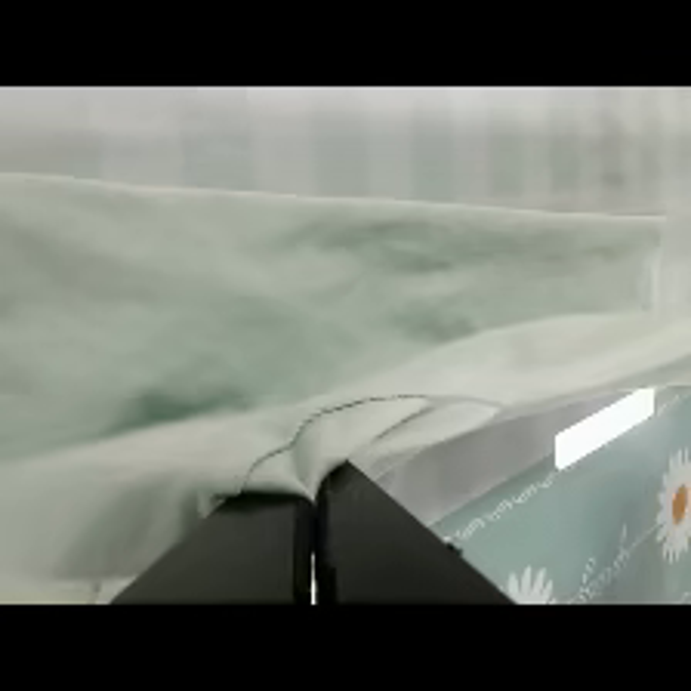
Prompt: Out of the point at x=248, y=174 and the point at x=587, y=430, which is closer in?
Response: the point at x=248, y=174

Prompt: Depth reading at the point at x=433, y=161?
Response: 44 cm

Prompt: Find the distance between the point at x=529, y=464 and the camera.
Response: 54 cm

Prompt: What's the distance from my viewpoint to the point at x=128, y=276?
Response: 30 cm

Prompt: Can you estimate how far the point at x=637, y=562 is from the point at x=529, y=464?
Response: 23 cm

